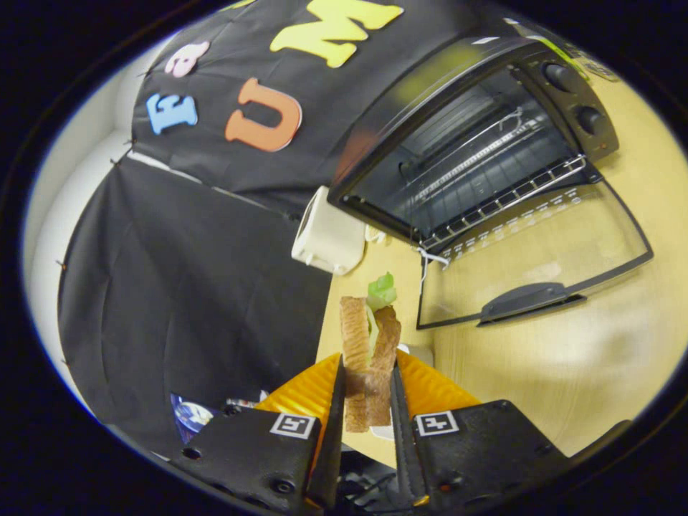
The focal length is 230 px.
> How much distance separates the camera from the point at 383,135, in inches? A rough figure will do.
7 in
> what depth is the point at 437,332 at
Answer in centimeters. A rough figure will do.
29 cm
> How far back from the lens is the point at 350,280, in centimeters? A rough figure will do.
60 cm
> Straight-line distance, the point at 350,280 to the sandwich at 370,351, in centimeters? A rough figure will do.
48 cm
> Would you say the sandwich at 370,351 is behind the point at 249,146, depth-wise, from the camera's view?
no
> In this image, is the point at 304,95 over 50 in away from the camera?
no
